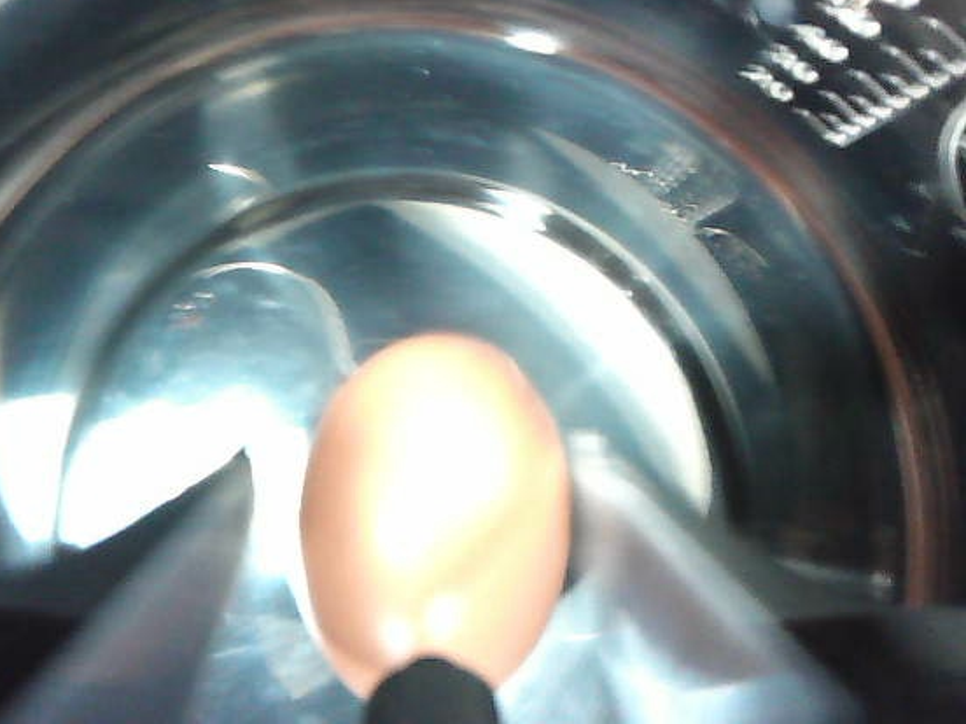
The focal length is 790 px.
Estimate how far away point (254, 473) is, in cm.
11.4
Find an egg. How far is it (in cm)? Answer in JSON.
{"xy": [433, 506], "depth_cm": 10.0}
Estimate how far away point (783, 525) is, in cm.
15.8
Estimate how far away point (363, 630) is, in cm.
9.7
